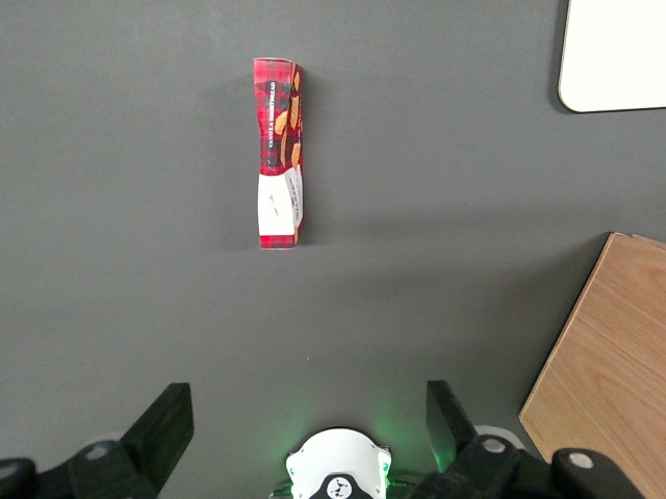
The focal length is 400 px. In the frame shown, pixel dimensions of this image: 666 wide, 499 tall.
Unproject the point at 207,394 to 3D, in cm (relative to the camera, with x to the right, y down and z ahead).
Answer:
(-21.5, 23.5, 67.5)

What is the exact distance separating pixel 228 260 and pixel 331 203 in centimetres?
17.4

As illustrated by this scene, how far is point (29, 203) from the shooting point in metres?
0.559

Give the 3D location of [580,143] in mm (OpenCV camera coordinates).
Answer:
(334, -152, 549)

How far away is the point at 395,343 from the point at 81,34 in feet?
1.971

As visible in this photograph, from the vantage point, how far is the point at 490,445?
10.2 centimetres

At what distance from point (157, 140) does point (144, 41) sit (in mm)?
119

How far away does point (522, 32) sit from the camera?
50.0 cm

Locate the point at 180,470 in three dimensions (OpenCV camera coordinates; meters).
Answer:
(-0.284, 0.394, 0.732)

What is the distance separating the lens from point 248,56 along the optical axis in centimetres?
50.3

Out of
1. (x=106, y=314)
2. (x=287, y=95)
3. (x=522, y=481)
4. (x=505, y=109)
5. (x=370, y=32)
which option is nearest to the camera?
(x=522, y=481)

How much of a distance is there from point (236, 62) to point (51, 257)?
38.9 centimetres

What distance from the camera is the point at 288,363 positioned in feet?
2.156

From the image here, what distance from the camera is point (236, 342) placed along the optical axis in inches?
25.24

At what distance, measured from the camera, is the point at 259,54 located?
1.650 ft

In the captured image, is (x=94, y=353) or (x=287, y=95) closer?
(x=287, y=95)

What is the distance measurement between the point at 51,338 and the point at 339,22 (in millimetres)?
632

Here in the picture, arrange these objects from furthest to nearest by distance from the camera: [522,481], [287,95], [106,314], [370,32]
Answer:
[106,314] > [370,32] > [287,95] > [522,481]

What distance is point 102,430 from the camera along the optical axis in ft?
2.291

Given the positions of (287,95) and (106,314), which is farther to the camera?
(106,314)

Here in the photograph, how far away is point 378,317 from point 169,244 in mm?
331

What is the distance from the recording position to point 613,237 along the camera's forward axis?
1.914ft

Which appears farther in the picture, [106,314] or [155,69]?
[106,314]
